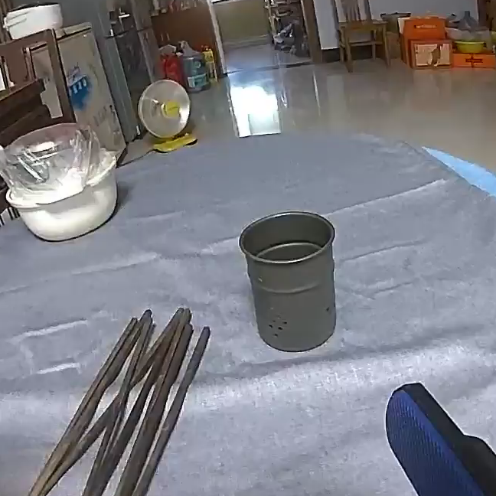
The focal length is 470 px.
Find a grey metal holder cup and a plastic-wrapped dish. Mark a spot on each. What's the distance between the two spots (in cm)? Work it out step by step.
Grey metal holder cup: at (289, 282), depth: about 36.2 cm
Plastic-wrapped dish: at (60, 185), depth: about 64.3 cm
Offset in the image plane: about 28.2 cm
Depth offset = 64.3 - 36.2 = 28.1 cm
Distance = sqrt(offset in the image plane^2 + depth offset^2) = sqrt(28.2^2 + 28.1^2) = 39.8 cm
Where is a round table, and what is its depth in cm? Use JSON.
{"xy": [448, 335], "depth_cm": 36.0}
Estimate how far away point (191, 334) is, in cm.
45.1
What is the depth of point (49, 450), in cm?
35.4
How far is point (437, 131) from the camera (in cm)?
230.8
